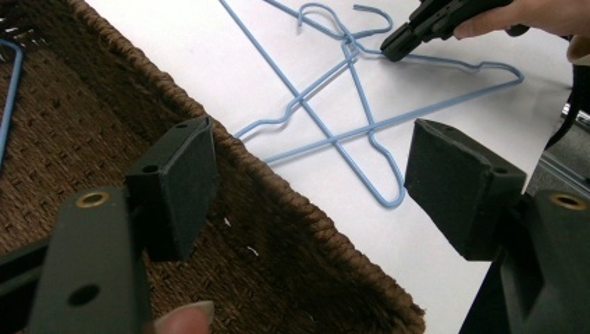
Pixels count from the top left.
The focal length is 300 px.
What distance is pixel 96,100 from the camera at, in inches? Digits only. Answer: 10.4
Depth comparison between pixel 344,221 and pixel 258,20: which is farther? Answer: pixel 258,20
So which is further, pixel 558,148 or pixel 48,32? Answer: pixel 558,148
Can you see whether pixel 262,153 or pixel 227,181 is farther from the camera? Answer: pixel 262,153
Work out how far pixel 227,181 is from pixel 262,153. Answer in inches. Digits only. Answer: 4.6
